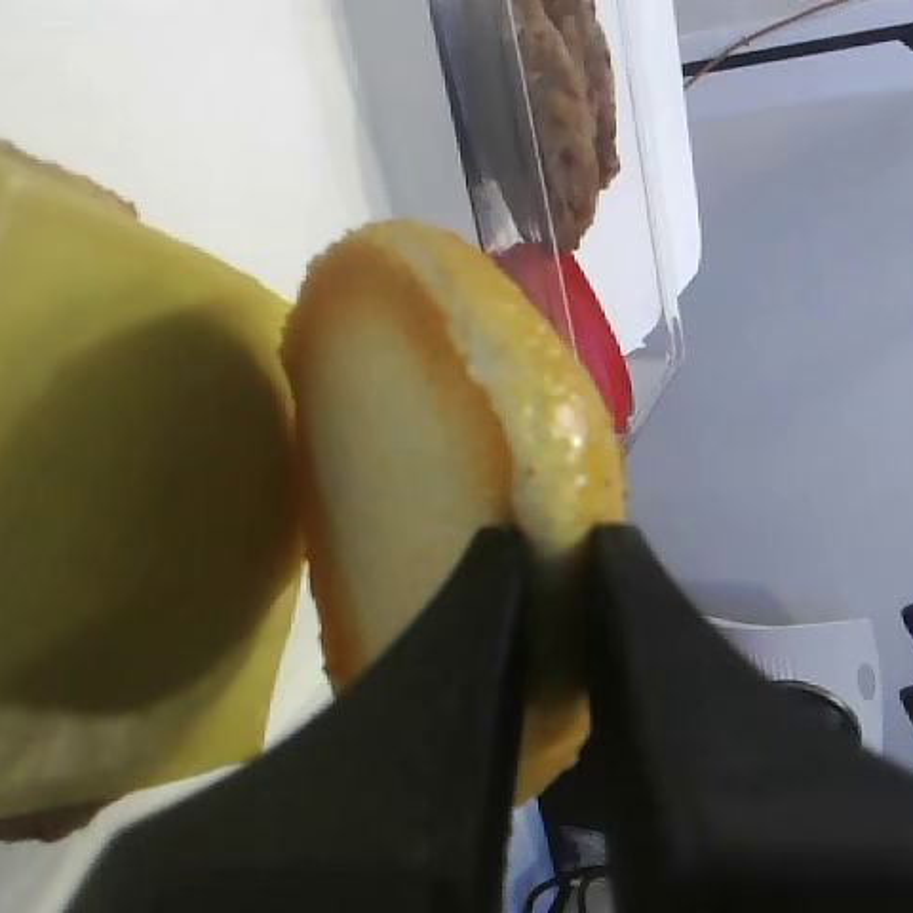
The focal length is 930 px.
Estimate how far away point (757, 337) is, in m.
1.70
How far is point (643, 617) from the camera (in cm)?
9.2
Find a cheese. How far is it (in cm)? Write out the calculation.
Position in the image: (118, 560)
Opposite edges: (117, 213), (117, 796)
Span in the image = 796 - 213 = 583 px
Real span ≈ 9.1 cm
Distance from the camera = focal length · real span / span in the image = 930 · 9.1 / 583 = 14.5 cm
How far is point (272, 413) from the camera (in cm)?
17.5
